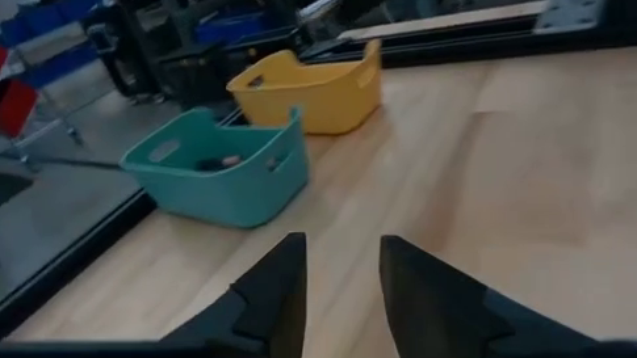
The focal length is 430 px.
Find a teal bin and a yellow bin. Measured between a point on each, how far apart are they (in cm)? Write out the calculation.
Teal bin: pixel (237, 197), depth: about 30.4 cm
Yellow bin: pixel (335, 88), depth: about 38.5 cm
Gap in the image plane: about 12.2 cm
Depth gap = 38.5 - 30.4 = 8.1 cm
Total distance = sqrt(gap in the image plane^2 + depth gap^2) = sqrt(12.2^2 + 8.1^2) = 14.6 cm
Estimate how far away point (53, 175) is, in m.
3.18
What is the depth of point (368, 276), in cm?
25.1
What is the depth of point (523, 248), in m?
0.23
